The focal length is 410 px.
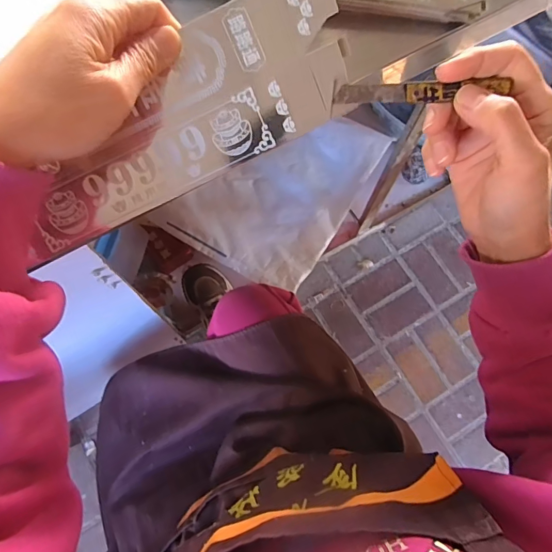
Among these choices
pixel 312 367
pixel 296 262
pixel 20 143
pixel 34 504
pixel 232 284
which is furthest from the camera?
pixel 232 284

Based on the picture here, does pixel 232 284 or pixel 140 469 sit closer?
pixel 140 469

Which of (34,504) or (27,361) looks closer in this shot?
(27,361)

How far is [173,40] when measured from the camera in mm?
231

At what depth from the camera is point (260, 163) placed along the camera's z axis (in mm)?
922

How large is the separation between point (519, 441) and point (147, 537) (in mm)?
423

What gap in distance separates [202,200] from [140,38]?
0.65 m

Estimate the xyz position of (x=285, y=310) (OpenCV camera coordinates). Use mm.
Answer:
(13, 45, 533)

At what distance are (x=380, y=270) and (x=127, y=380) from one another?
790 millimetres

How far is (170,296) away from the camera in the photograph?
940mm

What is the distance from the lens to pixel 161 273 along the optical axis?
0.97 metres

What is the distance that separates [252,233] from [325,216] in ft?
0.54

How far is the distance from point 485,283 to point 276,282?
522 millimetres

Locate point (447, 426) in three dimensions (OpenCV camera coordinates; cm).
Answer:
(44.2, 39.0, 105.9)

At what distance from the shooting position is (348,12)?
0.34 meters

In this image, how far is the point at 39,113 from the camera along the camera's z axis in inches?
7.17

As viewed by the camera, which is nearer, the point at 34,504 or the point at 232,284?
the point at 34,504

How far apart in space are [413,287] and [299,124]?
982 millimetres

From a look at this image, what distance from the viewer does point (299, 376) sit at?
19.90 inches

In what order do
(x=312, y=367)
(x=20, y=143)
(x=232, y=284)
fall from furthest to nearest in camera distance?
(x=232, y=284), (x=312, y=367), (x=20, y=143)

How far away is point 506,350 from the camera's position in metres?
0.32

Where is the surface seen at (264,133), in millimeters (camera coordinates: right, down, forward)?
(-7, -88, 254)

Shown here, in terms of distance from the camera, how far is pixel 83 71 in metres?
0.19
